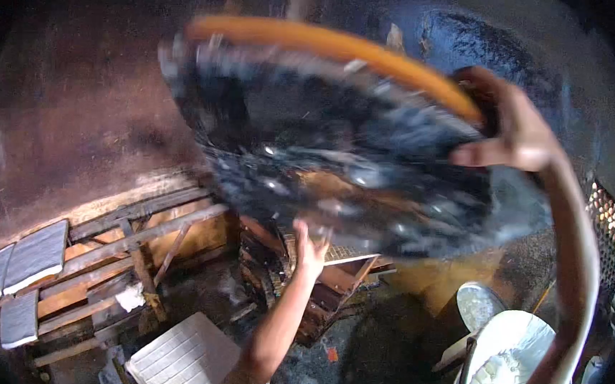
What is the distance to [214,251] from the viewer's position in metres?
1.828

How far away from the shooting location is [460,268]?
4.030 feet

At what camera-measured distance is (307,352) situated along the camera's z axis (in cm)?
120.3

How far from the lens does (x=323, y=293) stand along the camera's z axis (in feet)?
2.441

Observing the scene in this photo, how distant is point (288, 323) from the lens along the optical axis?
1.240 feet

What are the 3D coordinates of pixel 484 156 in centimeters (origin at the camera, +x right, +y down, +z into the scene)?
(14.7, -3.1, 13.9)

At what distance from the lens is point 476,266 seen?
1.151 m

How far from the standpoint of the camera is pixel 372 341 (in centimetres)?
131.0

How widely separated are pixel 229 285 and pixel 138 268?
94.8 centimetres

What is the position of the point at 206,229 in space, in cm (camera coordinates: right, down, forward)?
(-83.4, 30.4, 167.9)

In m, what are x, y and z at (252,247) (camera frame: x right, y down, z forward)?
(-0.249, 0.250, 0.967)

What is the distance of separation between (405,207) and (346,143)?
0.148 meters

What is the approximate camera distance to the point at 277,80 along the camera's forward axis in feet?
0.542

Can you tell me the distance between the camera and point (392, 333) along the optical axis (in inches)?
52.59
